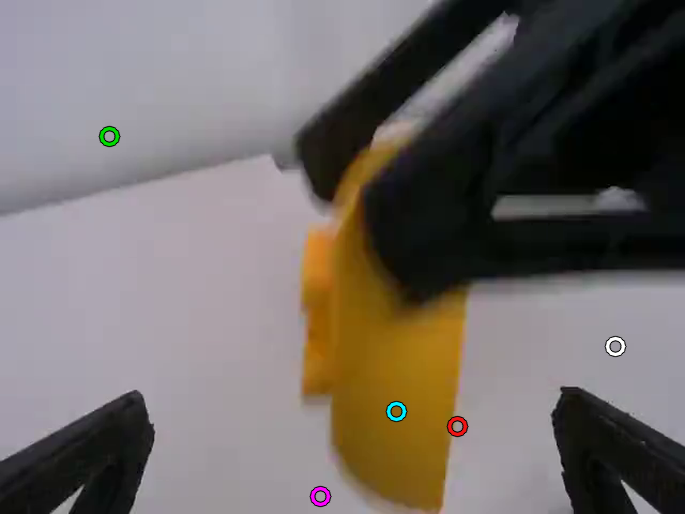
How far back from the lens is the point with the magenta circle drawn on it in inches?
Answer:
9.2
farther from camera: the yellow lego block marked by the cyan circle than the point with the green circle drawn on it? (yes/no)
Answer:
No.
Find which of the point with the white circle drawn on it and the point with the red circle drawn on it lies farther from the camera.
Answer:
point with the white circle drawn on it
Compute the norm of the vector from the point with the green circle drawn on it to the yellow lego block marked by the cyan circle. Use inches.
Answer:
14.8
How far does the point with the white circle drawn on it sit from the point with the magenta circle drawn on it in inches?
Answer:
9.3
